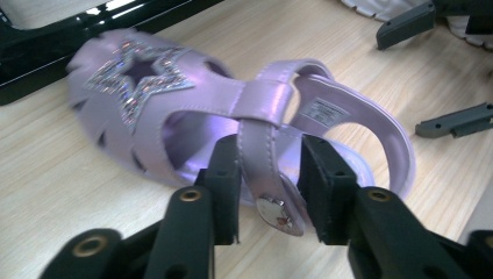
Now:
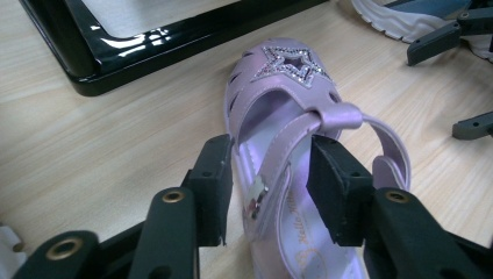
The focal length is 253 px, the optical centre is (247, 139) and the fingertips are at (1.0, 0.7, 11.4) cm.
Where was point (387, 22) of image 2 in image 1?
out of view
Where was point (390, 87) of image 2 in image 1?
[355, 78]
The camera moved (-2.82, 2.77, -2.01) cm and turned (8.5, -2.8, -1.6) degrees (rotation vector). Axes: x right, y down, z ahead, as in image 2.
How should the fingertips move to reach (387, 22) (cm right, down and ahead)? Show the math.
Match in image 1: out of view, so can't triangulate
Depth by eye ≈ 24.2 cm
Right of the camera ≈ 13.6 cm
Down from the camera ≈ -11.3 cm
Offset = (right, down, depth) - fingertips = (13.6, -11.3, 24.2) - (1.0, 0.7, 11.4) = (12.6, -12.0, 12.8) cm
Would the fingertips close on that exact spot? no
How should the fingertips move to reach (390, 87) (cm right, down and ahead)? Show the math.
Match in image 1: (355, 78)
Lens distortion: small
Without the rotation = (355, 78) rotated by (-8.5, 2.8, 1.6) degrees = (368, 119)
Shift in y = 119 - 87 = 32 px
Pixels from centre = 119 - 139 = -20 px
Depth = (focal length * move down - pixels from centre * move ahead) / shift = (253 * 2.77 - (-20) * (-2.01)) / 32 = (700.81 - 40.2) / 32 = 660.61 / 32 = 20.6 cm
Right of the camera = (x - centre x) * depth / focal length = (390 - 247) * 20.6 / 253 = 11.6 cm
Down from the camera = (y - centre y) * depth / focal length = (87 - 139) * 20.6 / 253 = -4.2 cm
Offset = (right, down, depth) - fingertips = (11.6, -4.2, 20.6) - (1.0, 0.7, 11.4) = (10.6, -4.9, 9.2) cm
Would the fingertips close on that exact spot? no
